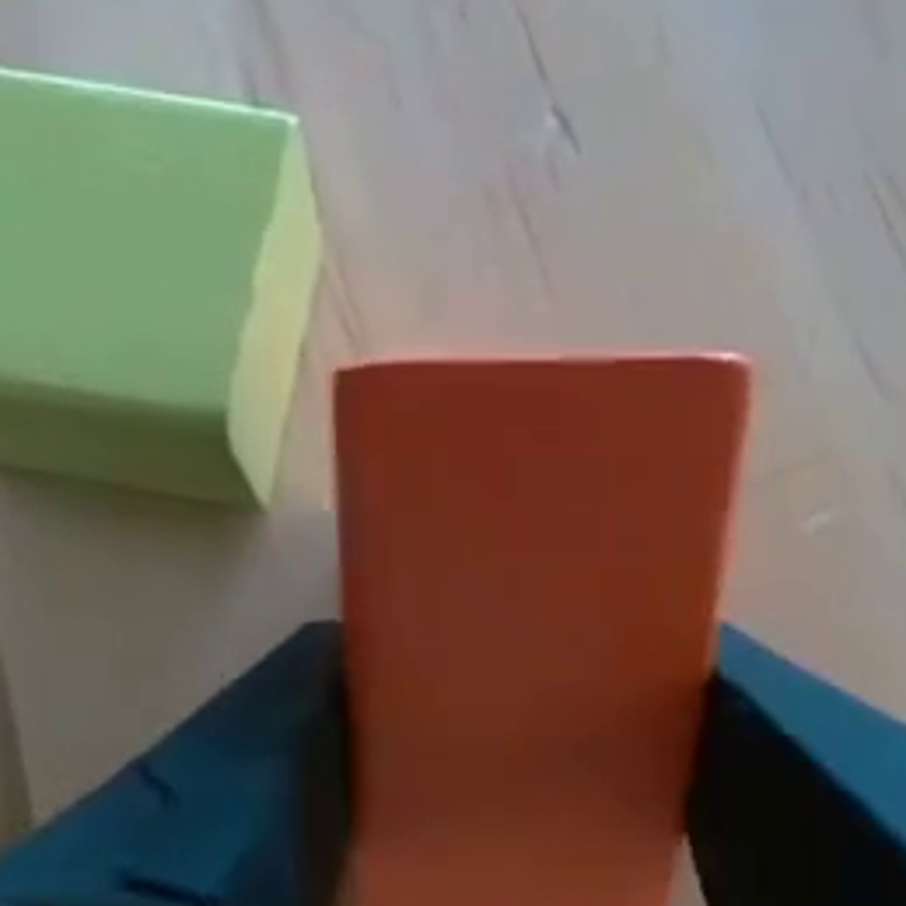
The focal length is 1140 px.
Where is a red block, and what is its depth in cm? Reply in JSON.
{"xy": [536, 641], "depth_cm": 9.0}
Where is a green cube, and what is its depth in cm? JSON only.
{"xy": [103, 274], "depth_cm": 8.9}
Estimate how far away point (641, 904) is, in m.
0.101
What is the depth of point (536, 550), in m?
0.087
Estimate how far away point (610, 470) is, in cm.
8.5
